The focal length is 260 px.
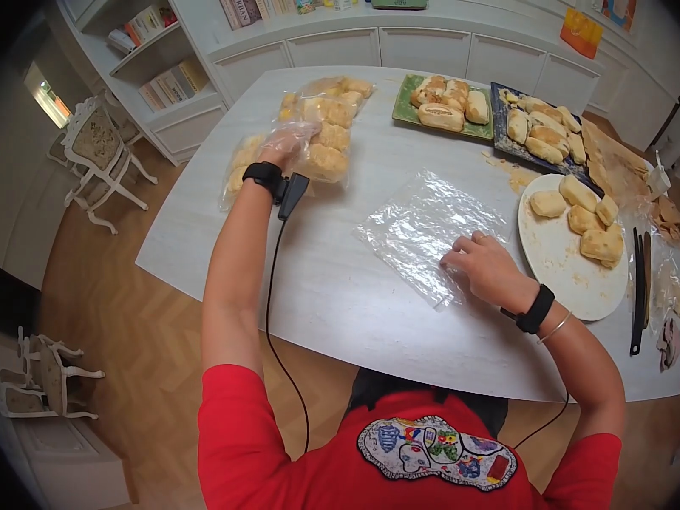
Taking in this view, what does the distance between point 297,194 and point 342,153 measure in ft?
0.355

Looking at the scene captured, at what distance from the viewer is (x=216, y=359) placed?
0.227m

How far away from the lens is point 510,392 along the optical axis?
11.61 inches

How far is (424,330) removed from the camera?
0.363m

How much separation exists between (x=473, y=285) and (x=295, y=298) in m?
0.278

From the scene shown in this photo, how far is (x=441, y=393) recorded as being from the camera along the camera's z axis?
43.2cm

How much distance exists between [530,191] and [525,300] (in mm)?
270

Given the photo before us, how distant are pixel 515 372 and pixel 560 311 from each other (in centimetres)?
14.6

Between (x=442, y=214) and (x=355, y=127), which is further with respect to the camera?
(x=355, y=127)

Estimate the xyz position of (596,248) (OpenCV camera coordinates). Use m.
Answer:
(0.477, -0.014, 0.305)

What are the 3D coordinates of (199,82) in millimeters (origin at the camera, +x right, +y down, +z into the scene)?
(-965, -1161, 1277)

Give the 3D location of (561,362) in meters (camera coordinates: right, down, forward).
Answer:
(0.263, 0.130, 0.206)

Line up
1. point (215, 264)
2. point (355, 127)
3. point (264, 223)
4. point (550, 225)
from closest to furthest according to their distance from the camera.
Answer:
1. point (215, 264)
2. point (264, 223)
3. point (550, 225)
4. point (355, 127)

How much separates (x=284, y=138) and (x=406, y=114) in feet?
1.094

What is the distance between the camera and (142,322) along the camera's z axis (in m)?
1.432

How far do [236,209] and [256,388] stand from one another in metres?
0.209

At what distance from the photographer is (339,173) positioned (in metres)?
0.410

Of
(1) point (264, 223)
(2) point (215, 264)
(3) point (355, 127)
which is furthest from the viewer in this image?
(3) point (355, 127)

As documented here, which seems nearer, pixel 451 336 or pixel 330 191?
pixel 451 336

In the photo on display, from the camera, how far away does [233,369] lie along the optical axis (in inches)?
8.17

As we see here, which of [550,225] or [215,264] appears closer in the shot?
[215,264]

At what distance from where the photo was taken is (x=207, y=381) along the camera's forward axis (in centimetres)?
20.6

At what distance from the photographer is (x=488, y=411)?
0.443 metres
